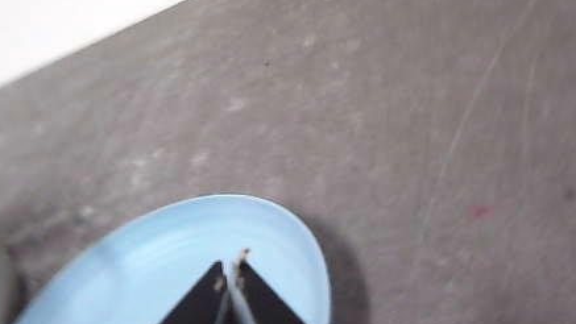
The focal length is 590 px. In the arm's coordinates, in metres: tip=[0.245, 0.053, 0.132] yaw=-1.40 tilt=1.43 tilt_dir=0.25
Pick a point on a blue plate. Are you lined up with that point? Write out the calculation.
Blue plate: pixel (141, 289)
Going straight down, the gripper lands: below the picture
Gap right in the picture ≈ -0.117 m
Gap up in the picture ≈ 0.164 m
Picture right, in the arm's axes = (cos(yaw), sin(yaw)) = (cos(-1.40), sin(-1.40)) = (0.170, -0.985)
Picture up, in the arm's axes = (-sin(yaw), cos(yaw)) = (0.985, 0.170)
Move = gap right * picture right + gap up * picture up = -0.117 * (0.170, -0.985) + 0.164 * (0.985, 0.170) = (0.142, 0.143) m
New position = tip + move = (0.245, 0.053) + (0.142, 0.143) = (0.387, 0.196) m
Distance to move = sqrt(0.142^2 + 0.143^2) = 0.202 m
Lined up (within 0.02 m)? 0.202 >= 0.02, so no
